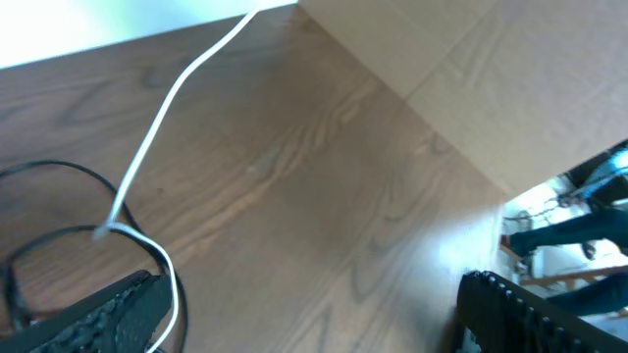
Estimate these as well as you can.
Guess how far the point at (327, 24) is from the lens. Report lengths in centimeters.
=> 89 centimeters.
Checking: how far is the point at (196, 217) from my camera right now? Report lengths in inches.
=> 17 inches.
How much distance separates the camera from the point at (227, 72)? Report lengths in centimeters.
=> 61 centimeters.
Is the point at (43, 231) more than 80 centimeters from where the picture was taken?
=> No.
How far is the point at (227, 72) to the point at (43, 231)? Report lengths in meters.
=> 0.40 meters.
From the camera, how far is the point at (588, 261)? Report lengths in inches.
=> 107 inches.
